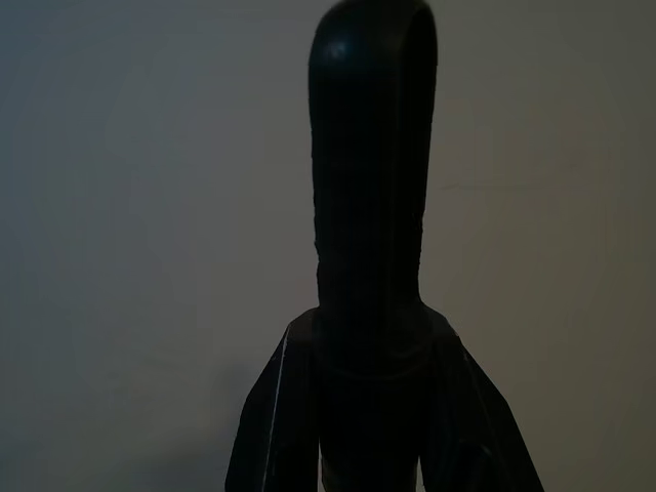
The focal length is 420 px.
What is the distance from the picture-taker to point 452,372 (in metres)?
0.073

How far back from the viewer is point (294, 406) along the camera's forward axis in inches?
2.58

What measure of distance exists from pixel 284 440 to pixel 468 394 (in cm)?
3.1

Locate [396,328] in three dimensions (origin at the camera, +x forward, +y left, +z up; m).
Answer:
(0.069, -0.011, -0.014)

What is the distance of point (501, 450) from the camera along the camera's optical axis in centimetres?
6.2

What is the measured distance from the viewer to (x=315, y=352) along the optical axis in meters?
0.074

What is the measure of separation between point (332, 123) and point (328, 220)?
13 mm

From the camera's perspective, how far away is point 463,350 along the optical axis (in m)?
0.079

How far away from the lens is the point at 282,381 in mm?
69

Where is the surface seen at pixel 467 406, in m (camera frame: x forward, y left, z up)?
(0.067, -0.023, -0.027)

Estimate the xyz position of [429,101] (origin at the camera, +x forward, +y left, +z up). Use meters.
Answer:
(0.062, -0.015, 0.021)

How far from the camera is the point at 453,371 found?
73mm

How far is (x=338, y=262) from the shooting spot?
6.1 centimetres

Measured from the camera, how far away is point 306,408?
66mm
